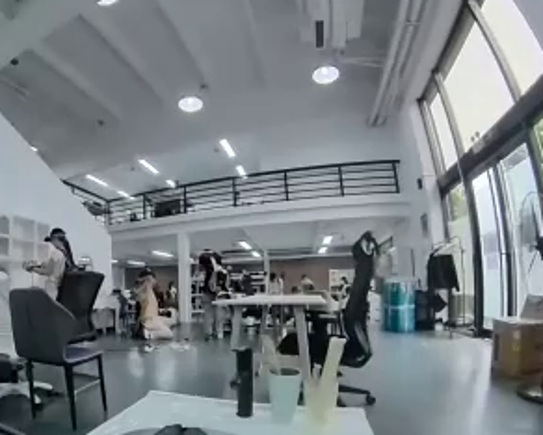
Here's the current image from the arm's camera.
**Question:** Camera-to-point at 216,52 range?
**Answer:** Relative to the camera, the point at 216,52 sits at a depth of 550 cm.

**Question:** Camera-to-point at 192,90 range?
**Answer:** Relative to the camera, the point at 192,90 sits at a depth of 648 cm.

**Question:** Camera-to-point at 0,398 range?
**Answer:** Relative to the camera, the point at 0,398 sits at a depth of 104 cm.

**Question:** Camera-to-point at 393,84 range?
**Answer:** Relative to the camera, the point at 393,84 sits at a depth of 576 cm.

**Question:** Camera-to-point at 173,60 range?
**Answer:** Relative to the camera, the point at 173,60 sits at a depth of 554 cm.

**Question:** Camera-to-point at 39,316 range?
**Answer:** Relative to the camera, the point at 39,316 sits at a depth of 102 cm.

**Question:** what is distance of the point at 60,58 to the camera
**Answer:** The depth of the point at 60,58 is 464 cm.

